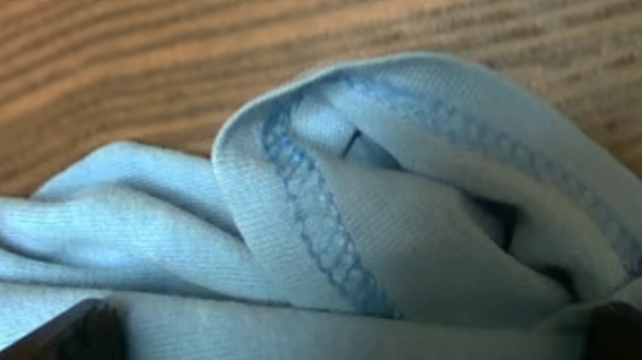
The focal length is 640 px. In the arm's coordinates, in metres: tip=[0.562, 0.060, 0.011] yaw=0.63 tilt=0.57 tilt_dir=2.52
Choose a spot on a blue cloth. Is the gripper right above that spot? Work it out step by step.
Blue cloth: pixel (354, 272)
Where the gripper would land: (361, 322)
Offset right in the picture: about -0.001 m
Offset up in the picture: about 0.008 m
Picture right, in the arm's axes = (cos(yaw), sin(yaw)) = (cos(0.63), sin(0.63)) = (0.808, 0.589)
Picture up, in the arm's axes = (-sin(yaw), cos(yaw)) = (-0.589, 0.808)
Move = offset right * picture right + offset up * picture up = -0.001 * (0.808, 0.589) + 0.008 * (-0.589, 0.808) = (-0.006, 0.006) m
New position = tip + move = (0.562, 0.060) + (-0.006, 0.006) = (0.556, 0.066) m
Length of the move = sqrt((-0.006)^2 + 0.006^2) = 0.008 m
Lined up (within 0.02 m)? 0.008 < 0.02, so yes
